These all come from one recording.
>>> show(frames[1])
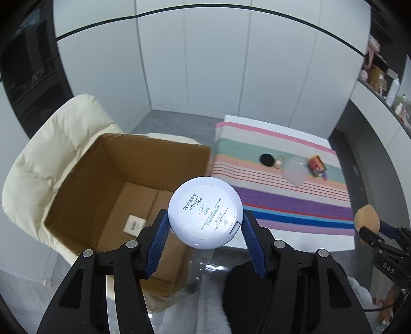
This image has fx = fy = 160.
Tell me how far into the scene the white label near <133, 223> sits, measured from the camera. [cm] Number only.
37.5
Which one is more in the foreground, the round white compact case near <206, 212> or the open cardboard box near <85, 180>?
round white compact case
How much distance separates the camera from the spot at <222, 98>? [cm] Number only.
124.2
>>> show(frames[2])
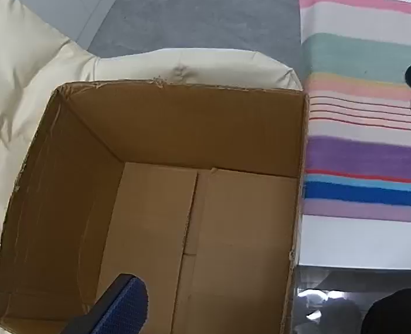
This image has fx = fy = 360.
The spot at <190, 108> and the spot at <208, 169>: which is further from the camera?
spot at <208, 169>
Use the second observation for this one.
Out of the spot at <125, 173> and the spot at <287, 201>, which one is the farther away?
spot at <125, 173>
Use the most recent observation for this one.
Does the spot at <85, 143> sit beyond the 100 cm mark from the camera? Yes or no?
no
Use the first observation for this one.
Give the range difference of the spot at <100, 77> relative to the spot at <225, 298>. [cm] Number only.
49.0
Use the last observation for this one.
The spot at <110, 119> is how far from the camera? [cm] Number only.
45.6
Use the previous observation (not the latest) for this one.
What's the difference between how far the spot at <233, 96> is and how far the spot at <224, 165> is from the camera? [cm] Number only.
68.8
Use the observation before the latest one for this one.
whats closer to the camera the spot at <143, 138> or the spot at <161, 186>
spot at <143, 138>
